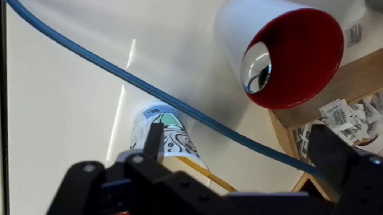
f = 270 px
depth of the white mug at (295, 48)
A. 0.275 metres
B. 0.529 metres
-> A. 0.275 metres
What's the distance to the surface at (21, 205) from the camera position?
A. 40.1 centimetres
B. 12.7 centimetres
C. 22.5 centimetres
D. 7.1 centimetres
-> A. 40.1 centimetres
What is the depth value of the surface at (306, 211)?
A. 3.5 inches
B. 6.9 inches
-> A. 3.5 inches
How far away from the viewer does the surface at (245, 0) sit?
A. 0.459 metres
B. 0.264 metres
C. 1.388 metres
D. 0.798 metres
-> B. 0.264 metres
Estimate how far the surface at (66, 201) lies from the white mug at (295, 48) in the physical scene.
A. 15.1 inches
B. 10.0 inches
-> B. 10.0 inches
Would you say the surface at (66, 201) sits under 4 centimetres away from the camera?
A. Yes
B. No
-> B. No
